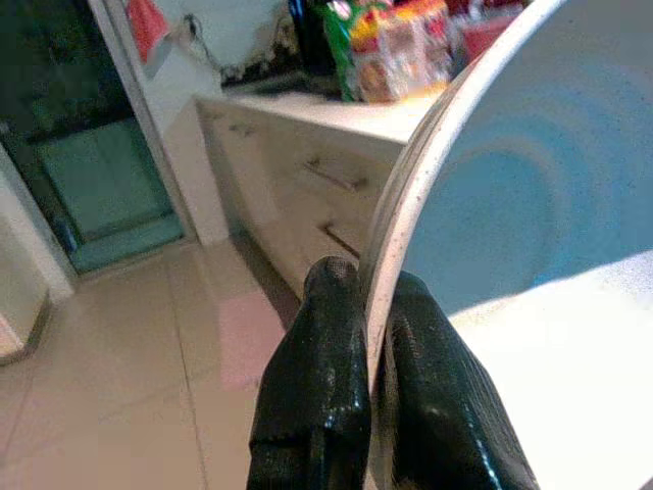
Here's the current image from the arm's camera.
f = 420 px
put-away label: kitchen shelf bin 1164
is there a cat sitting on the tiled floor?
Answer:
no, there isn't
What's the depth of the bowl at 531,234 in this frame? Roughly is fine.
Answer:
15 cm.
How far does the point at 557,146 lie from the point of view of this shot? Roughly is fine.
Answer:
13 cm.
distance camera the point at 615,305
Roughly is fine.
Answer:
15 cm.
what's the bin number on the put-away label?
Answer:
1164
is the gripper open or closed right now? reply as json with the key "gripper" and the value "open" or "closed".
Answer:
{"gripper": "closed"}
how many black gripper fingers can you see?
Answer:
two
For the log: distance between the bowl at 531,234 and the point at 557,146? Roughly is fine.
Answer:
3 cm.
